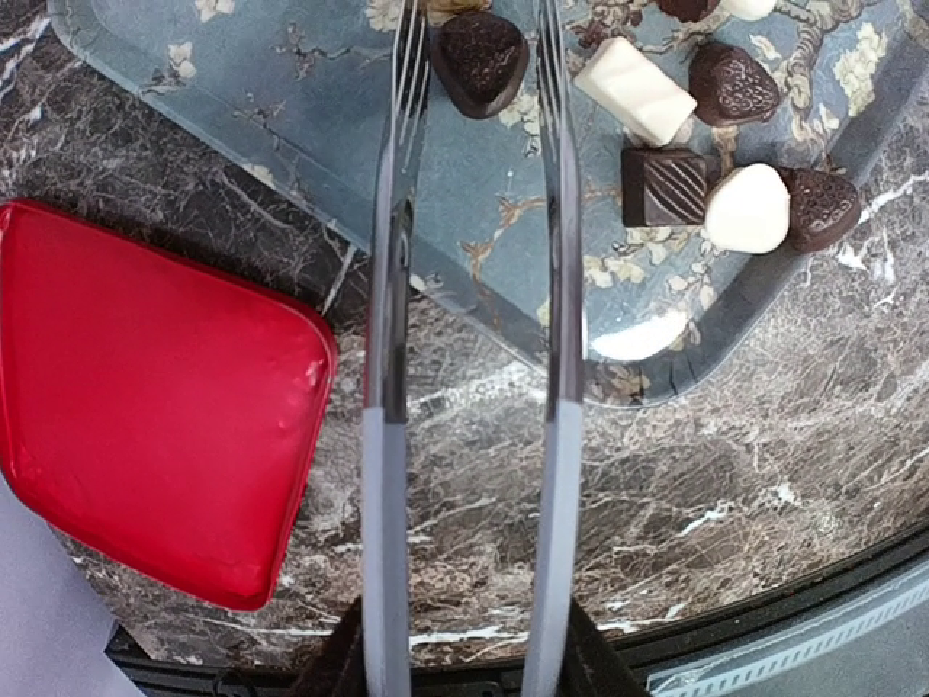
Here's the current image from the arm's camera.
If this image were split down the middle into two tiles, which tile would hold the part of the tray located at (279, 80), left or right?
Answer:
left
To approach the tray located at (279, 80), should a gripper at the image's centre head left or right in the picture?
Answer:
left
